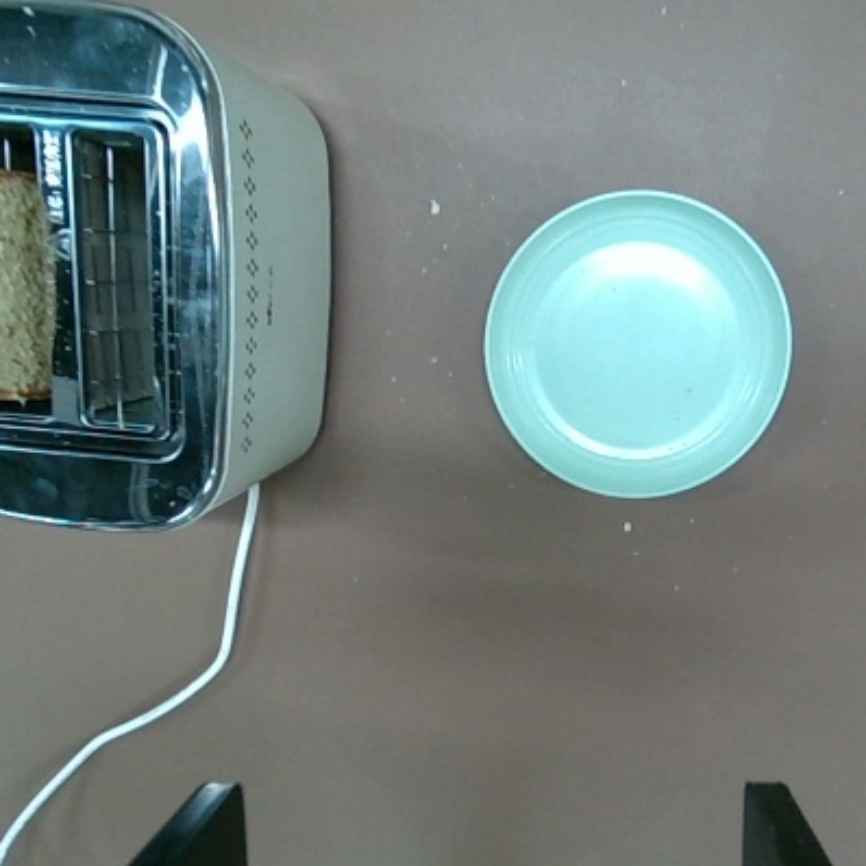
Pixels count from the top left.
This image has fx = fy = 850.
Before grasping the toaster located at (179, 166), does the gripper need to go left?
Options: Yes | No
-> Yes
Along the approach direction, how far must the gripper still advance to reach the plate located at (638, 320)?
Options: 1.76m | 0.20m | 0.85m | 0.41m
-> 0.41m
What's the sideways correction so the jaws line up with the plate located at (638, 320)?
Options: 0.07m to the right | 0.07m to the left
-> 0.07m to the right
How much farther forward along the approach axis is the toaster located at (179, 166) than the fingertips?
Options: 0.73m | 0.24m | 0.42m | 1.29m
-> 0.24m
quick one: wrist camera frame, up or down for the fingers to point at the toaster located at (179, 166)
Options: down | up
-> up
